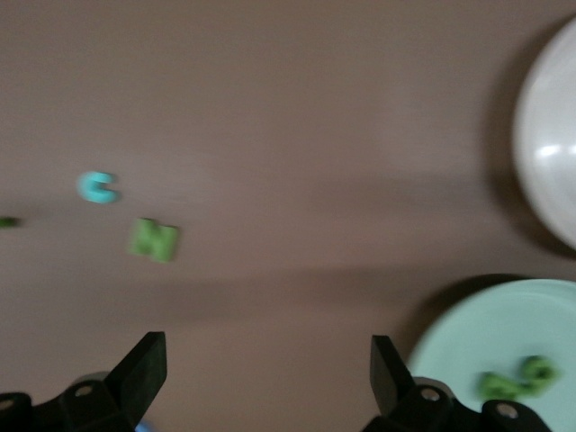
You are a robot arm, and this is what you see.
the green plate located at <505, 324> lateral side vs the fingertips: right
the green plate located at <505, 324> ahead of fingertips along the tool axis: 4 in
